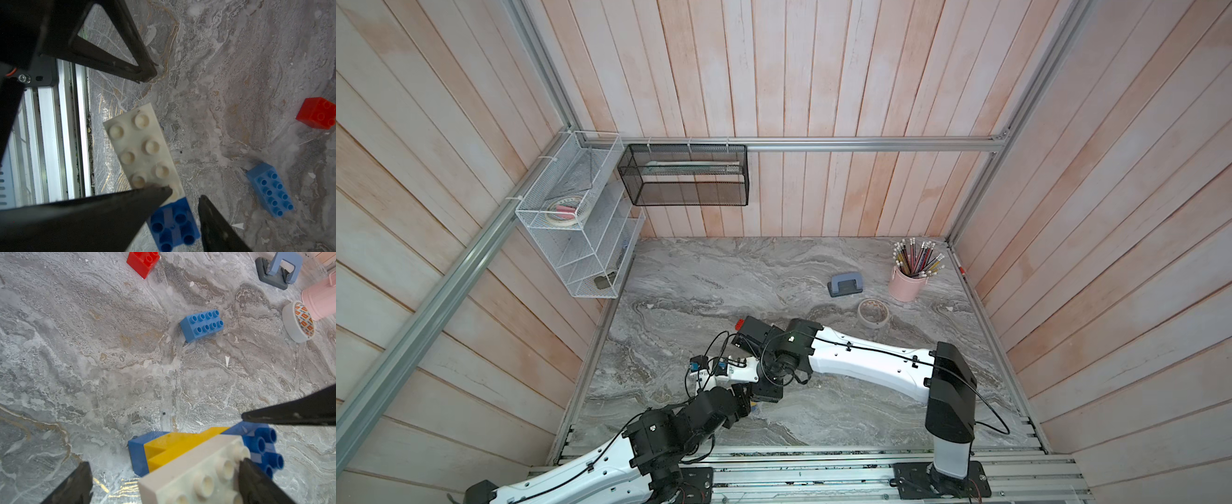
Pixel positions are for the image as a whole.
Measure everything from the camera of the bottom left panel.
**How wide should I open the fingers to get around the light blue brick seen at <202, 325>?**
About 32 millimetres.

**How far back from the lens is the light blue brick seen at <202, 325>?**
About 246 millimetres.

